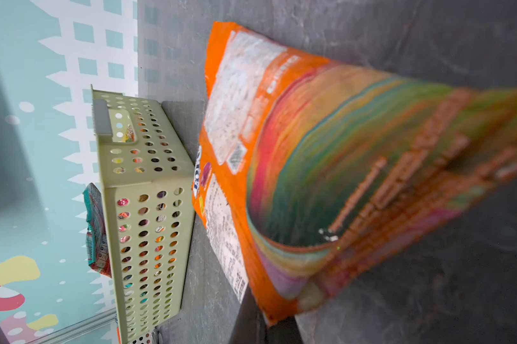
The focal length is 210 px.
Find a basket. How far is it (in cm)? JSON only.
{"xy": [145, 162], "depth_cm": 20.7}
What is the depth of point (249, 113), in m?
0.10
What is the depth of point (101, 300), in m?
0.83
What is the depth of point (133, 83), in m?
0.52
